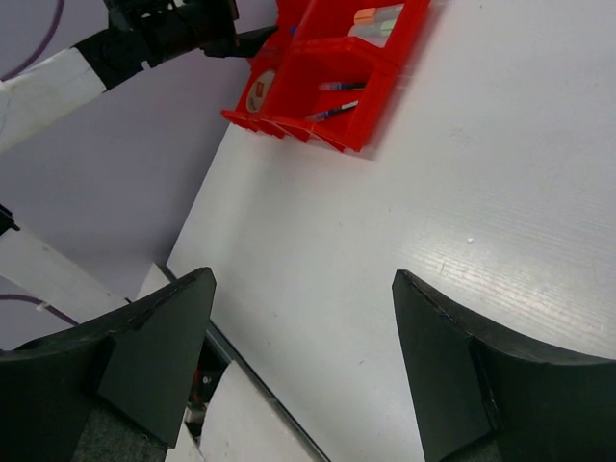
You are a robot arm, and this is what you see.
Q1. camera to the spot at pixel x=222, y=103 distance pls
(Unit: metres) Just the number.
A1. 0.839

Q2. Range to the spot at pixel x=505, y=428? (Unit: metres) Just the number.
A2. 0.062

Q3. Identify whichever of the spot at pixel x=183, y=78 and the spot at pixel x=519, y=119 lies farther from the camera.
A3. spot at pixel x=183, y=78

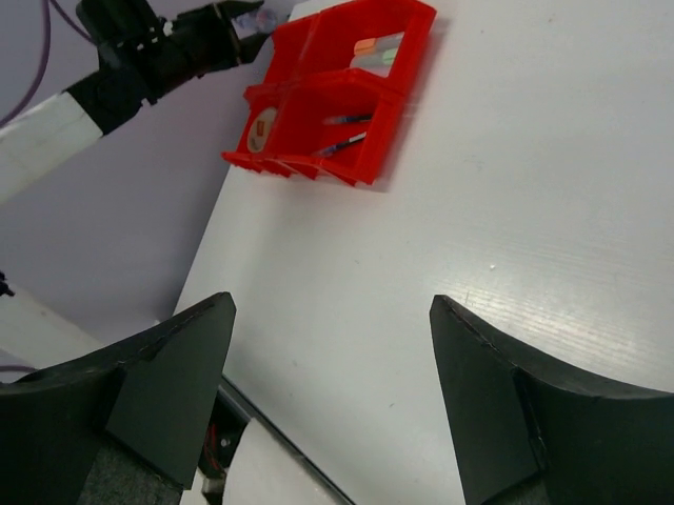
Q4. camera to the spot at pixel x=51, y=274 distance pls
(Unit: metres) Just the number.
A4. 0.710

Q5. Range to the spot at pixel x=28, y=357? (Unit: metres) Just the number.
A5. 0.453

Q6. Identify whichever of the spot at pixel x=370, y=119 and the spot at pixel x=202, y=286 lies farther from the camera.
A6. spot at pixel x=202, y=286

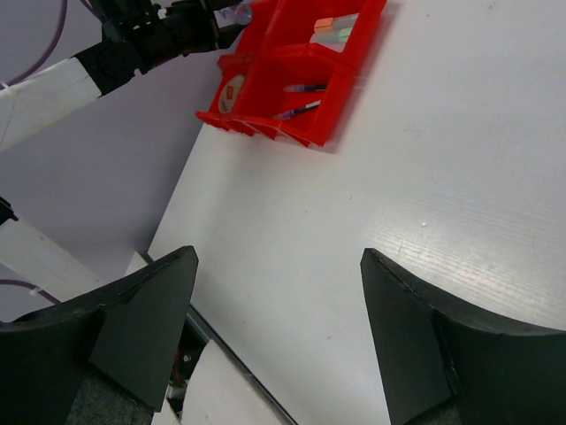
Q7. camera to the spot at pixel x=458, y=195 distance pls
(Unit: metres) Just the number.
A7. 0.366

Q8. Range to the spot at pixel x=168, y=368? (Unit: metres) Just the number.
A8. 0.116

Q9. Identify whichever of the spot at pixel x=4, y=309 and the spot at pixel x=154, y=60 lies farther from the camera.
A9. spot at pixel x=4, y=309

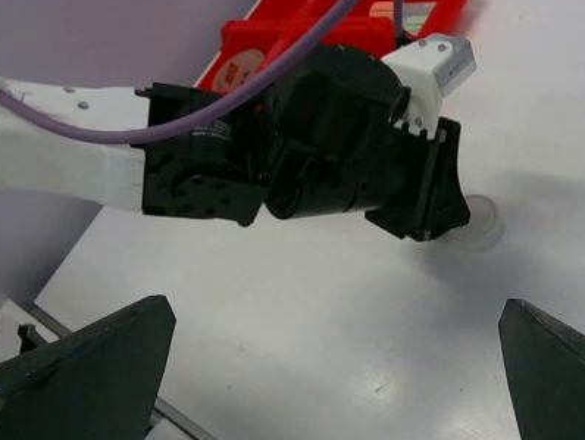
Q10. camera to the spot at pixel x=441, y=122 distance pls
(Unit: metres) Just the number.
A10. 0.426

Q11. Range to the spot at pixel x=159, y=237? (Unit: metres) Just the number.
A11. 0.763

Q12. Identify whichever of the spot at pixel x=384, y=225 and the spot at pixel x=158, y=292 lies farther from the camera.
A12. spot at pixel x=158, y=292

